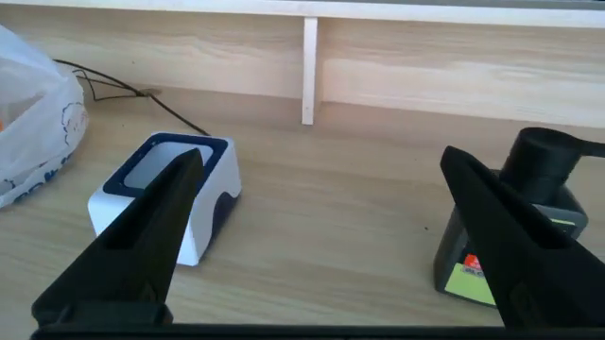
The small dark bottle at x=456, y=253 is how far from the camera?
23.1 cm
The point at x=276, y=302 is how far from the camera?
25.1 cm
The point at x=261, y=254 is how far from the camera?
29.1 cm
